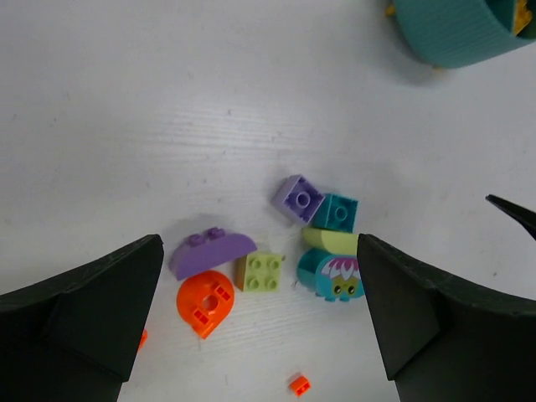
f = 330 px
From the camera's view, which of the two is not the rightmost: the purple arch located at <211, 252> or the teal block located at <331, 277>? The purple arch.
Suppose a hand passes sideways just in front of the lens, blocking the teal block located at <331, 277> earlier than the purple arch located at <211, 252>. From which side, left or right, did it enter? Right.
